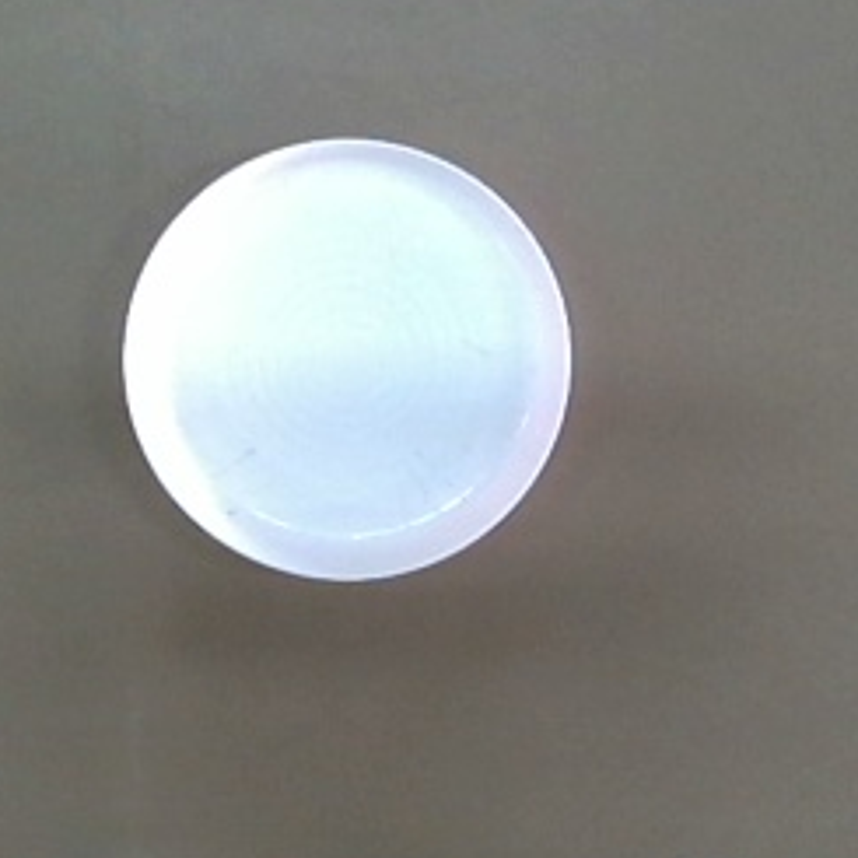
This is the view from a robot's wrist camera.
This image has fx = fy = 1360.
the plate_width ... 7.3 in
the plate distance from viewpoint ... 22.5 in
